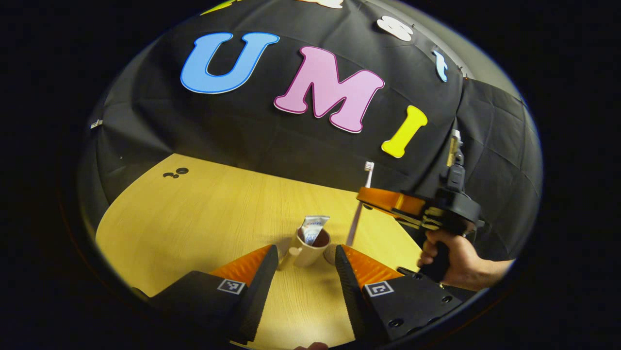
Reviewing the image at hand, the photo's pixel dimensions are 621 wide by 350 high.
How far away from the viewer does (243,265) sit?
9.4cm

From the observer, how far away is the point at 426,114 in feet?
1.878

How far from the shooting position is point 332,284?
28.8 cm

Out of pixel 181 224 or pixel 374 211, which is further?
pixel 374 211

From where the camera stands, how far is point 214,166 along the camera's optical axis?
57.5cm

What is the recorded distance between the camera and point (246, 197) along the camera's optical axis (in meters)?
0.484

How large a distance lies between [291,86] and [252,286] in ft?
1.876

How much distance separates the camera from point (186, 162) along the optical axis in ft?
1.659

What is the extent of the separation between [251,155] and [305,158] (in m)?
0.226

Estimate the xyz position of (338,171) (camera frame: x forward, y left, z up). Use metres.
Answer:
(0.706, -0.136, 0.034)

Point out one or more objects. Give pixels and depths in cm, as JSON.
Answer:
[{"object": "toothpaste", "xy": [311, 230], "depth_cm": 28.8}, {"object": "cup", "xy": [310, 249], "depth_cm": 27.7}]

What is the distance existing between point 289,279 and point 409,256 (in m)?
0.460

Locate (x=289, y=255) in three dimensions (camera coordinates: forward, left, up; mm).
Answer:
(247, 35, -159)

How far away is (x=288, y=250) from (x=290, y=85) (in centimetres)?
54.2

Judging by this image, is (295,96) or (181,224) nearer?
(181,224)

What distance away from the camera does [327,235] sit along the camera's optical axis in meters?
0.318

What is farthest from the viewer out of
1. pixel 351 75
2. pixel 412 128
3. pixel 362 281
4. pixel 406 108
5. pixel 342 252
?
pixel 412 128

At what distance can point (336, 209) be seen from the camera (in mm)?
608
